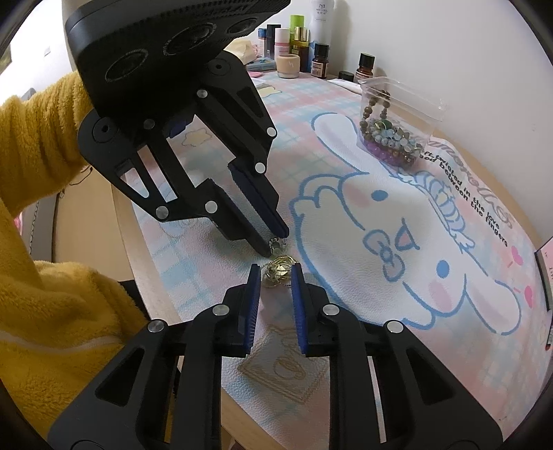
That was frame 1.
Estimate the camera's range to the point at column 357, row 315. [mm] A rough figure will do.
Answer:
Around 117 millimeters.
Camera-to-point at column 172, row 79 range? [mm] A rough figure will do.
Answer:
Around 87 millimeters.
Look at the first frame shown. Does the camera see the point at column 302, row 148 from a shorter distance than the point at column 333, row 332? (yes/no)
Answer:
No.
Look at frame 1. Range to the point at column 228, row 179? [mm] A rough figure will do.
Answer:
Around 185 millimeters.
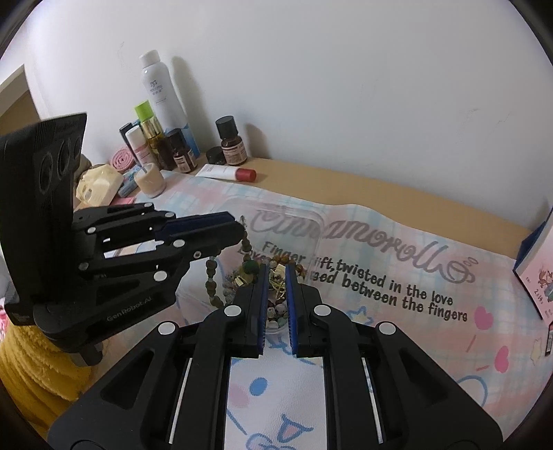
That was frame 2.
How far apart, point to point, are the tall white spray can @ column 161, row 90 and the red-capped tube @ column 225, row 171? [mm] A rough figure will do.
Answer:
Around 193 millimeters.
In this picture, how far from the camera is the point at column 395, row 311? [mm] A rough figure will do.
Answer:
Around 158 millimeters.
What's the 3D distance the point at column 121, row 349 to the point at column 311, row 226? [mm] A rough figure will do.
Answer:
Around 271 millimeters.
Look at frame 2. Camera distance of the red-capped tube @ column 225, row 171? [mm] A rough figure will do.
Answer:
Around 316 millimeters.
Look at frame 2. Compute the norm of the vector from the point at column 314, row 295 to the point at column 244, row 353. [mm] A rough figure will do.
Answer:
Around 42 millimeters.
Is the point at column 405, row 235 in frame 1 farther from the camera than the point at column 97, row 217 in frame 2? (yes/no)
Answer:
Yes.
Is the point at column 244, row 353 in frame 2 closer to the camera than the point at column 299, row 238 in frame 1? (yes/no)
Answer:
Yes.
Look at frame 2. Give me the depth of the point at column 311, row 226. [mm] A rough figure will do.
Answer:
Around 238 millimeters.
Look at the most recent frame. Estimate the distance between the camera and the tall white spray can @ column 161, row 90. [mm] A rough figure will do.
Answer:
Around 277 millimeters.
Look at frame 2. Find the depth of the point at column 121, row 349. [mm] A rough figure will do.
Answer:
Around 160 millimeters.
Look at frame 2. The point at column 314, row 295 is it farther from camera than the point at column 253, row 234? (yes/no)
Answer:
No.
